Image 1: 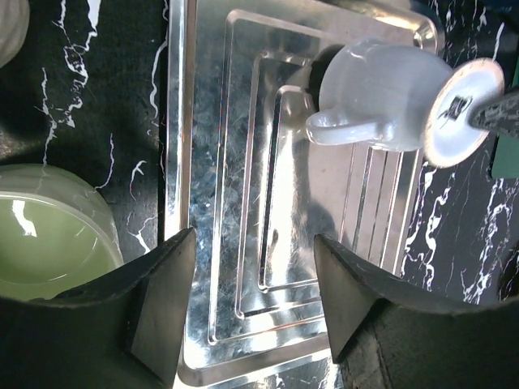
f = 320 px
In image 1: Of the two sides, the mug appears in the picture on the right.
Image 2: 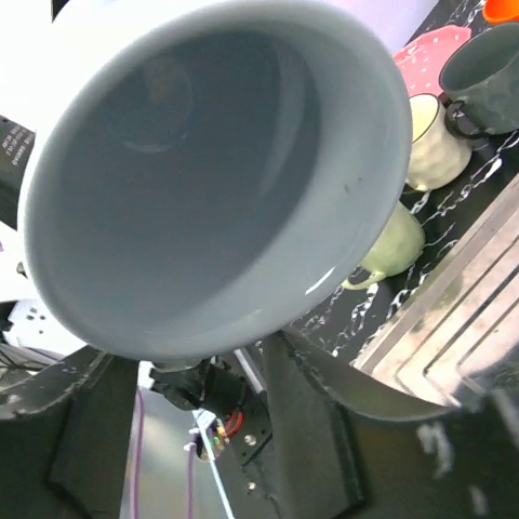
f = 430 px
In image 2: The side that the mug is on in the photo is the right.
